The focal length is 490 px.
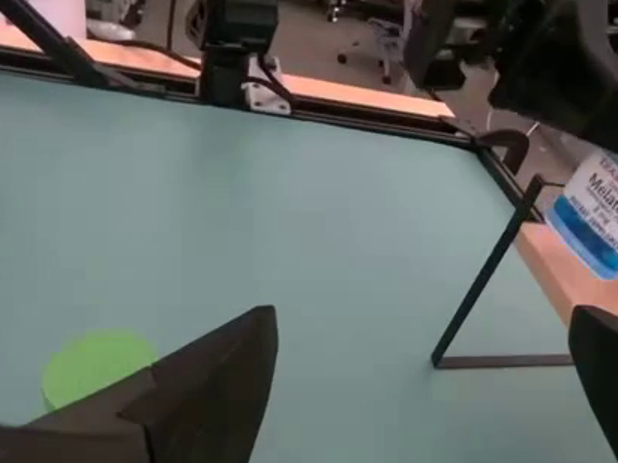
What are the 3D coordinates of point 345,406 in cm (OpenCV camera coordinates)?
(2.6, 12.2, 33.3)

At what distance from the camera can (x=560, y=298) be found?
0.242 metres

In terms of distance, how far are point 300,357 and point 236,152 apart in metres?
0.277

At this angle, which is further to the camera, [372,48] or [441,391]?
[372,48]

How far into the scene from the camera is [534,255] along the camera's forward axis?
26.6cm

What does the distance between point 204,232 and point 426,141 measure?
37.8cm

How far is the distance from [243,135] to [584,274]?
428 millimetres

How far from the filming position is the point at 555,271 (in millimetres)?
253

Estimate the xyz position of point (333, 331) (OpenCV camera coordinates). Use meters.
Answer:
(0.021, 0.080, 0.383)

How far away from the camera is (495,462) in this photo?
0.318 metres

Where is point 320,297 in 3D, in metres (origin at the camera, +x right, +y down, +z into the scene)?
(0.011, 0.056, 0.409)

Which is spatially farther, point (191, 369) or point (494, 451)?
point (494, 451)

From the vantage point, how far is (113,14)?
2.815 m

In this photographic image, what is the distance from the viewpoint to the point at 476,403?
353 mm

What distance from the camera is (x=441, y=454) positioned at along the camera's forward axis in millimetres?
316

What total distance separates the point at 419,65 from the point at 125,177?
358 millimetres

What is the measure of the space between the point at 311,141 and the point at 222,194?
16.4cm

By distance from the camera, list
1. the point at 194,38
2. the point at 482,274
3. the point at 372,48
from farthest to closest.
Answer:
the point at 372,48 → the point at 194,38 → the point at 482,274

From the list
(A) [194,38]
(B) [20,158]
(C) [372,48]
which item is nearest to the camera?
(B) [20,158]

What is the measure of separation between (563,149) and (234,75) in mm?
3049

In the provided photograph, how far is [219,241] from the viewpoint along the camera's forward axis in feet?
1.440

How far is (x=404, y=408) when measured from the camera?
339 mm
